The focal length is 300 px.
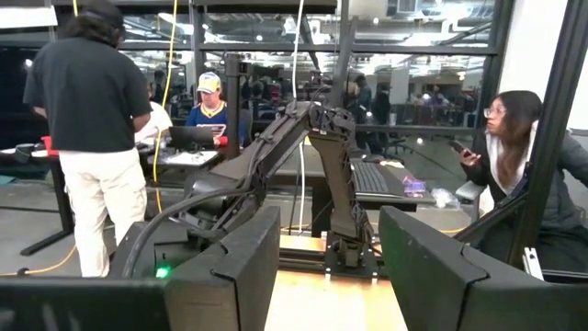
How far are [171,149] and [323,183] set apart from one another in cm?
160.6

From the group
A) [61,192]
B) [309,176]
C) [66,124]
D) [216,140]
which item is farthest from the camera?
[61,192]

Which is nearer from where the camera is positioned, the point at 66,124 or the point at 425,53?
the point at 66,124

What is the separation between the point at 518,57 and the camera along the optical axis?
9.177 feet

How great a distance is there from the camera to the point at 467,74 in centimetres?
337.3

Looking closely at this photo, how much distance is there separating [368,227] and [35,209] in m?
3.706

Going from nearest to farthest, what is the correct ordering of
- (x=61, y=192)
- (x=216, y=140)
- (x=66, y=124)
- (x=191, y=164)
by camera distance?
1. (x=66, y=124)
2. (x=191, y=164)
3. (x=216, y=140)
4. (x=61, y=192)

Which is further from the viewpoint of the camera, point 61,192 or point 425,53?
point 425,53

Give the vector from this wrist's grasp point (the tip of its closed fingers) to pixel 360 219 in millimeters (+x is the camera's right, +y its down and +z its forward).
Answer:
(131, 93, 550)

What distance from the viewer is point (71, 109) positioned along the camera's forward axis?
52.94 inches

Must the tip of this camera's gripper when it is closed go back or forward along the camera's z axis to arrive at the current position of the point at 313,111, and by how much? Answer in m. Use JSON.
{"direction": "forward", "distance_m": 0.365}

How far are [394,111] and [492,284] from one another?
3.723 metres

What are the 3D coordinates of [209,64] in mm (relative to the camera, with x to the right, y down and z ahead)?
(-1015, -1199, 3428)

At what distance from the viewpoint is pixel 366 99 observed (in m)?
3.531

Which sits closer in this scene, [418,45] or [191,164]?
[191,164]

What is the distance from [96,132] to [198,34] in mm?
2386

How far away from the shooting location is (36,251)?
2286 millimetres

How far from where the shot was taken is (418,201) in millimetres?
1037

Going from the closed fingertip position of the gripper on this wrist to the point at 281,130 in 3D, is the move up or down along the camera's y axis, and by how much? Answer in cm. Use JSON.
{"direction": "up", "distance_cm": 7.7}

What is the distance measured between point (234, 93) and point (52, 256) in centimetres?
219.0

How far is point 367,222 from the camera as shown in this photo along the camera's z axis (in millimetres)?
682

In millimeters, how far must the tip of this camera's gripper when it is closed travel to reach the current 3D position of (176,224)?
254

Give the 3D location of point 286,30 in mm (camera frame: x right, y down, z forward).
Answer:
(-120, -1563, 3364)

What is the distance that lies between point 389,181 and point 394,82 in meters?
2.643

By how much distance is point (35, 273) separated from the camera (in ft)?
6.624

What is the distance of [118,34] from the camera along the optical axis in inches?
56.28

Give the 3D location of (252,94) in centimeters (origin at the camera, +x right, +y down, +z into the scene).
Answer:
(-51.1, -85.1, 340.8)
